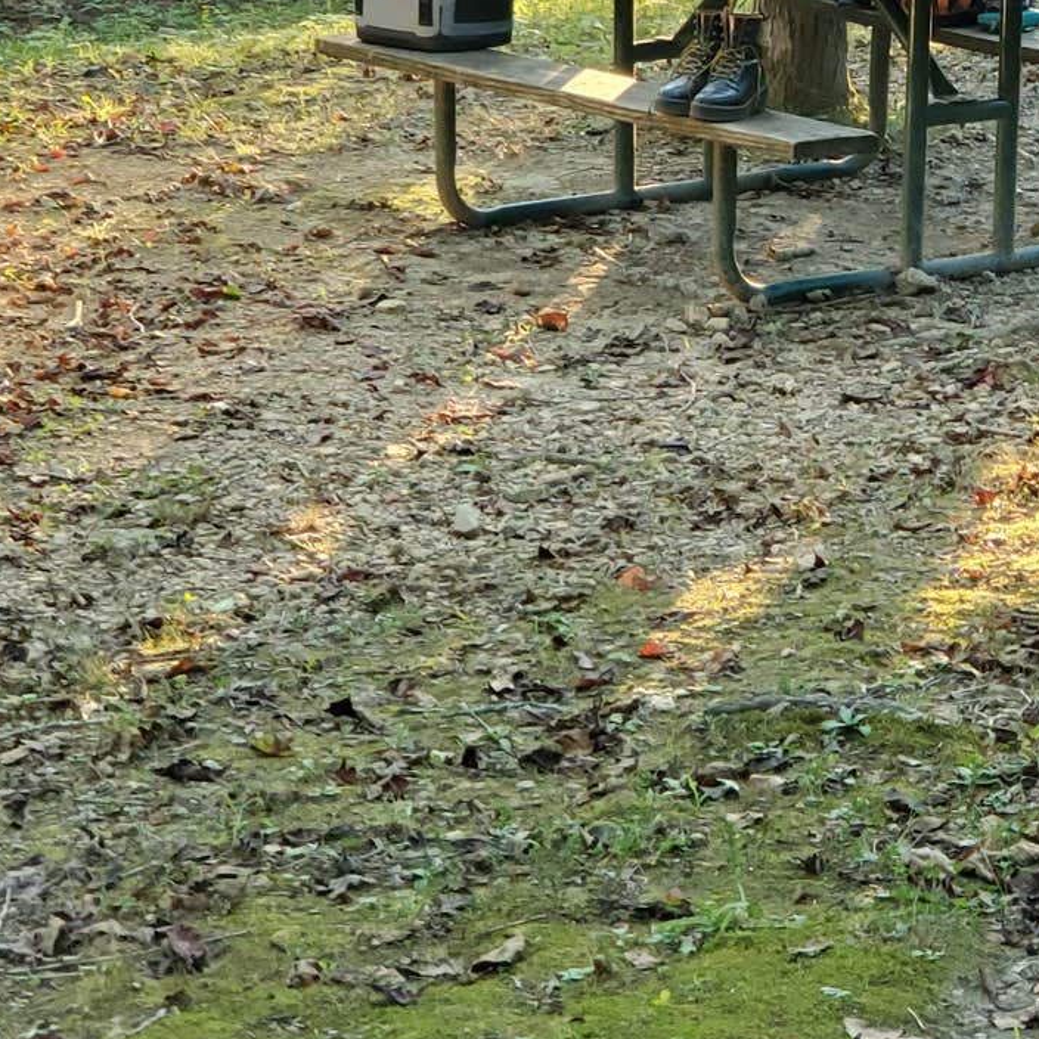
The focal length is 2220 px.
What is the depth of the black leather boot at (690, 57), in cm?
716.4
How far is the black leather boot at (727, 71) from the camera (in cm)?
693.0
